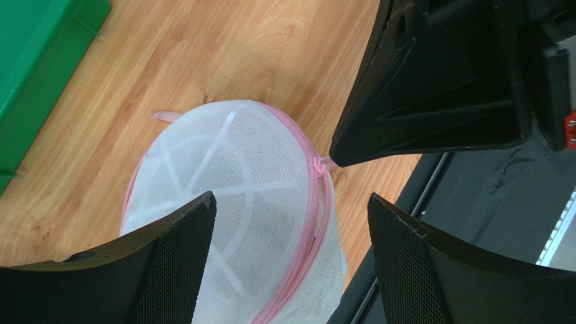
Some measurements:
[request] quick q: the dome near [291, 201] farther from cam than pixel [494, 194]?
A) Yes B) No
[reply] B)
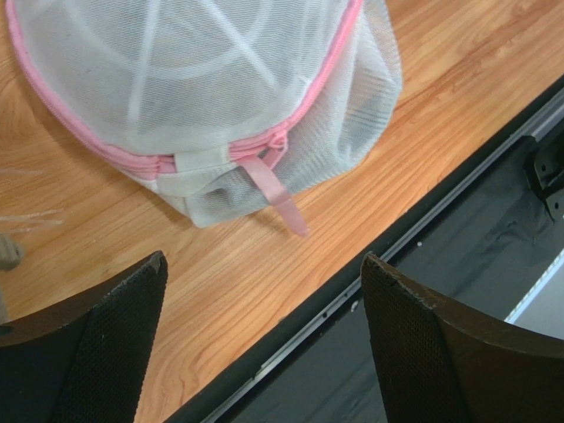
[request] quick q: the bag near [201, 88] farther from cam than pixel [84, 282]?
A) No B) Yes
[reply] A)
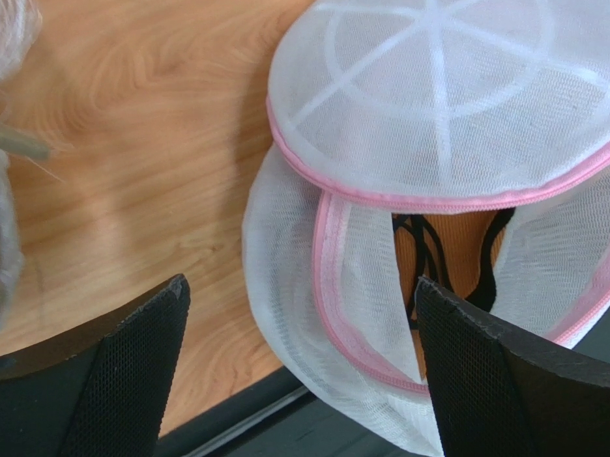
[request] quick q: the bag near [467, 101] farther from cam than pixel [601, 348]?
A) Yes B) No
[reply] B)
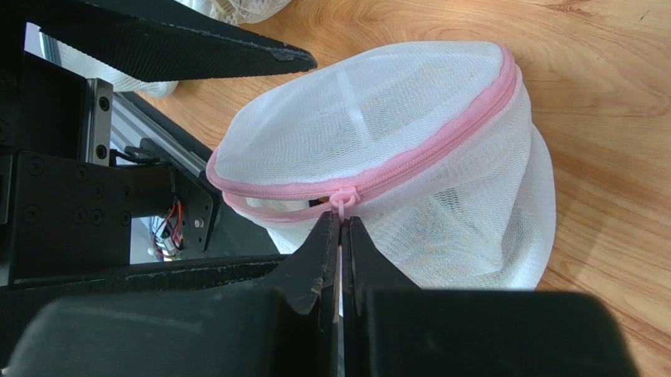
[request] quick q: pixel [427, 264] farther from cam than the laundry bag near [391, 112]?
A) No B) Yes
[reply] B)
